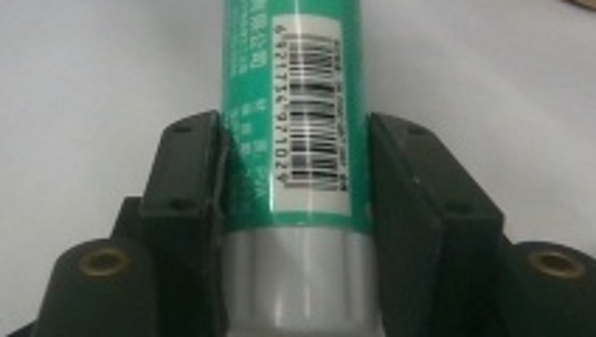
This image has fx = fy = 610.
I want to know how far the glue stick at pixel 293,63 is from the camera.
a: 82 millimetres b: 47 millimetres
a
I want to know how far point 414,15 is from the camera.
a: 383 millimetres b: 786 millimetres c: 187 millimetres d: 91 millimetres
c
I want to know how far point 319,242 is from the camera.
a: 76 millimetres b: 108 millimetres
a
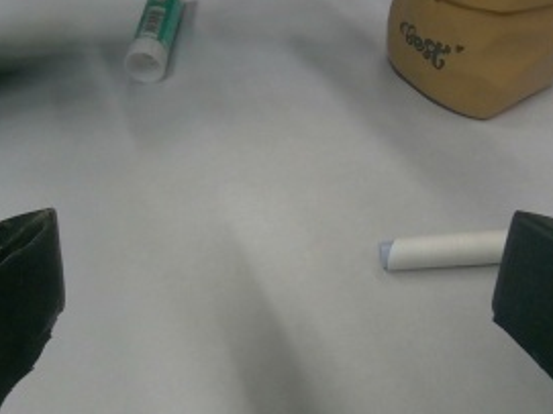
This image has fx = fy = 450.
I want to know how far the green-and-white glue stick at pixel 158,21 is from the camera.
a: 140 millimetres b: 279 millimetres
b
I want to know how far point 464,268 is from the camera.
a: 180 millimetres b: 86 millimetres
a
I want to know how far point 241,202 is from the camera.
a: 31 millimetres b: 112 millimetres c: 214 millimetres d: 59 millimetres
c
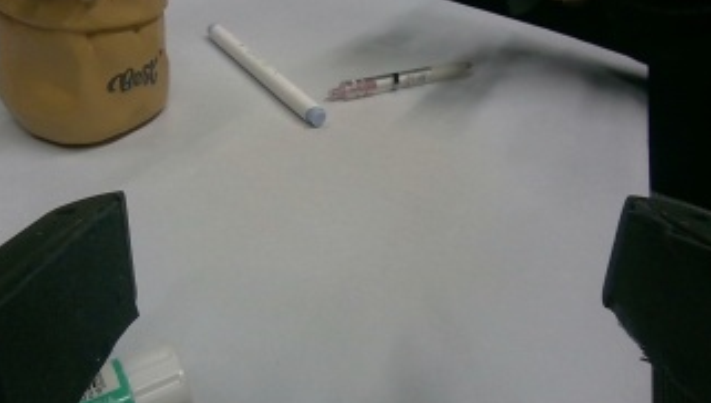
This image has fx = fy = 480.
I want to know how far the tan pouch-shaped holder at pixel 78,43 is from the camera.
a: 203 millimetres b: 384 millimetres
a
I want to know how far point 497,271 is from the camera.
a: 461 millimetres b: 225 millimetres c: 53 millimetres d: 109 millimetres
b
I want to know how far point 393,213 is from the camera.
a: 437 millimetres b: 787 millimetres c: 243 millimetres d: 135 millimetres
c
